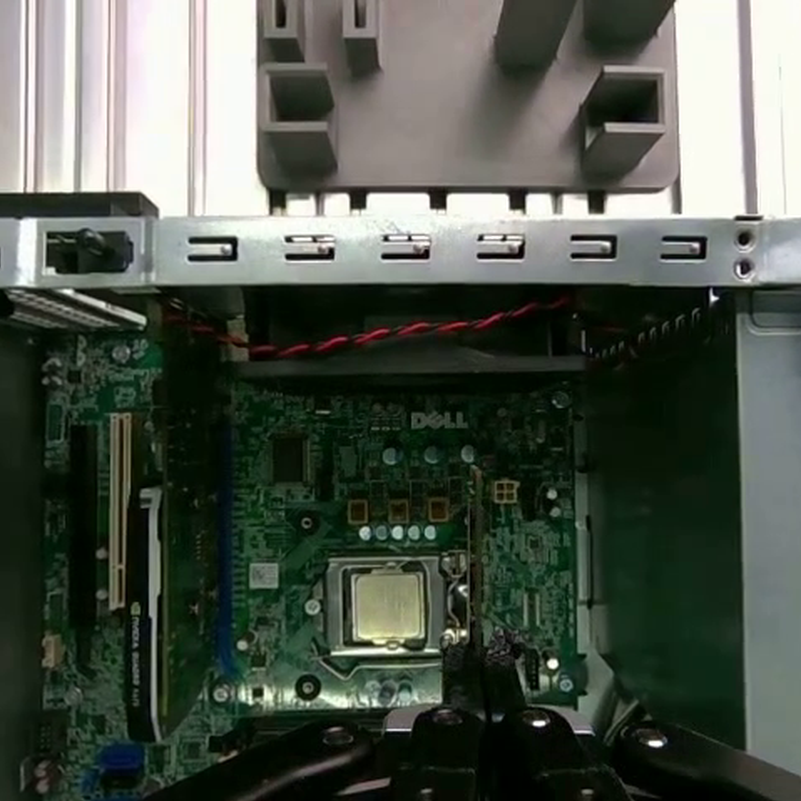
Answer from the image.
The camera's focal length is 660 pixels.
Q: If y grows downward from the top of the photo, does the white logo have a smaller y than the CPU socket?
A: yes
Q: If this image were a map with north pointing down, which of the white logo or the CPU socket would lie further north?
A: the CPU socket
